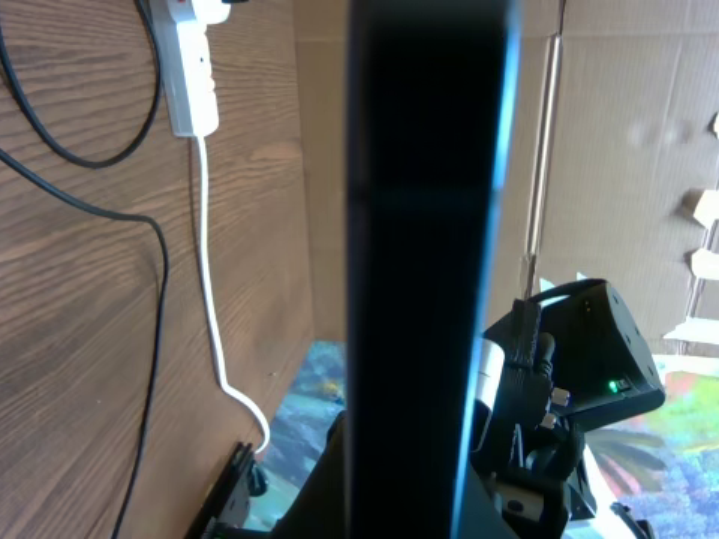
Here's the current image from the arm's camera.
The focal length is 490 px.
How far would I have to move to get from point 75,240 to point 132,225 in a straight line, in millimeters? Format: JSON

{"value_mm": 68}

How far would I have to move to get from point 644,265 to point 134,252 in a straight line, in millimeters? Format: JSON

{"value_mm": 854}

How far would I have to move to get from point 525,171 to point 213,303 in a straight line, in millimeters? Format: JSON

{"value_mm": 579}

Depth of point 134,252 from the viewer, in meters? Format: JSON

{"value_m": 0.43}

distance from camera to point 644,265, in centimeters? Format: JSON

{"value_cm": 88}

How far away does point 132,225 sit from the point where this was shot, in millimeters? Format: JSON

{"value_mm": 425}

